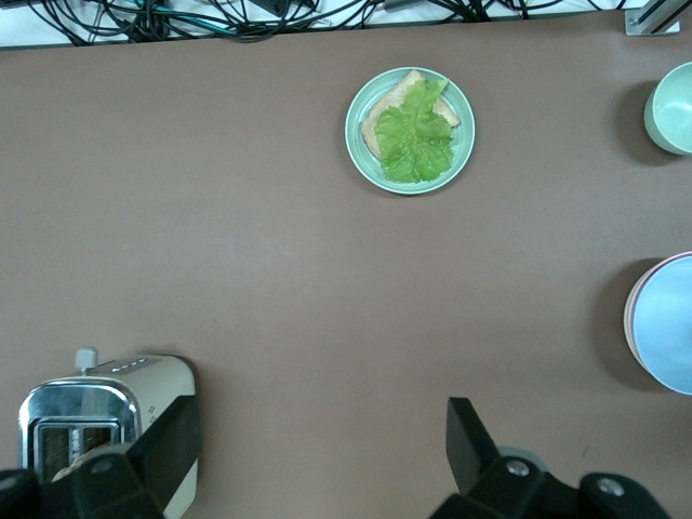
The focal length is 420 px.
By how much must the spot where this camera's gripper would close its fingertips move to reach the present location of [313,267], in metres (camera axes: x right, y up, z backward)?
(-0.047, 0.057, -0.498)

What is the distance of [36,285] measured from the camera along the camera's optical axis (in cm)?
68.3

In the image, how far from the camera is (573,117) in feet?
2.14

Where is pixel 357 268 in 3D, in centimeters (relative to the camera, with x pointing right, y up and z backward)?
(1.2, -0.7, -65.9)

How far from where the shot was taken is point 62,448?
0.52 m

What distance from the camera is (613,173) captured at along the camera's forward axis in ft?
2.12

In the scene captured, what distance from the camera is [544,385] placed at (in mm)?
641

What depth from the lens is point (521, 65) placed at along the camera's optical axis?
65.8cm

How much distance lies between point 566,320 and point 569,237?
129mm

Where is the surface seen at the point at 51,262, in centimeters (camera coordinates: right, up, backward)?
(-49.0, 0.4, -68.3)

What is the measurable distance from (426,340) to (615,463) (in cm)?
34.1

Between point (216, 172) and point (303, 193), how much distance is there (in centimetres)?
14.5

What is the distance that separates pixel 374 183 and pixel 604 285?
38.9 cm

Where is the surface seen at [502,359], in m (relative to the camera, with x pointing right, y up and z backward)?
(0.236, -0.147, -0.645)

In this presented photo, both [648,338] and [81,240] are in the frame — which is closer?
[648,338]

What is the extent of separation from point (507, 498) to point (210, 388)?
2.117ft

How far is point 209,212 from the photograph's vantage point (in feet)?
2.21

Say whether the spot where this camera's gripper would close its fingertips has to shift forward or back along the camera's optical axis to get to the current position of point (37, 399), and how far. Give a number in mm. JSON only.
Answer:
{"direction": "forward", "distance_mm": 333}

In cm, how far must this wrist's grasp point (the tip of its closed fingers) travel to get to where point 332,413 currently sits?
51.9

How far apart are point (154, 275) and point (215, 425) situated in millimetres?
260

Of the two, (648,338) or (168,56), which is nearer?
(648,338)

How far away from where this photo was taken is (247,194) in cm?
67.2

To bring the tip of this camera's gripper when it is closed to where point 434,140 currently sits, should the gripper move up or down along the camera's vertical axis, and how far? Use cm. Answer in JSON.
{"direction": "up", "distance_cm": 25.0}

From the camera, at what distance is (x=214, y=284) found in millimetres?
670

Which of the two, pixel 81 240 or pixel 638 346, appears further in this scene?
pixel 81 240
